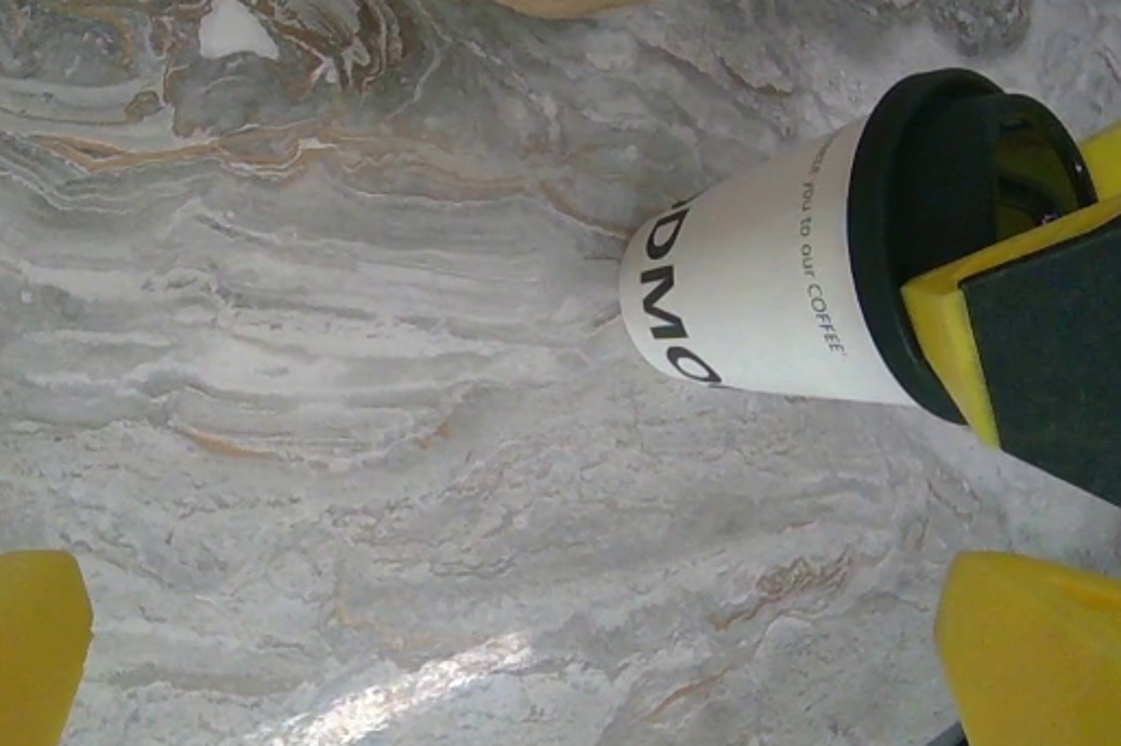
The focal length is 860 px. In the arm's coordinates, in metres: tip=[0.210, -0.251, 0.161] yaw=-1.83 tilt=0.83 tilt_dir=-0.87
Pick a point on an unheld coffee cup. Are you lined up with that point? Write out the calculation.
Unheld coffee cup: pixel (762, 286)
Spot straight below the gripper: (206, 517)
Gap right in the image ≈ 0.124 m
Gap up in the image ≈ 0.060 m
Image right, in the arm's axes = (cos(yaw), sin(yaw)) = (cos(-1.83), sin(-1.83)) = (-0.256, -0.967)
Image up, in the arm's axes = (-sin(yaw), cos(yaw)) = (0.967, -0.256)
Move = gap right * image right + gap up * image up = 0.124 * (-0.256, -0.967) + 0.060 * (0.967, -0.256) = (0.026, -0.135) m
Target = tip + move = (0.210, -0.251) + (0.026, -0.135) = (0.236, -0.386) m
Distance to move = sqrt(0.026^2 + (-0.135)^2) = 0.137 m
Lined up (within 0.02 m)? 0.137 >= 0.02, so no
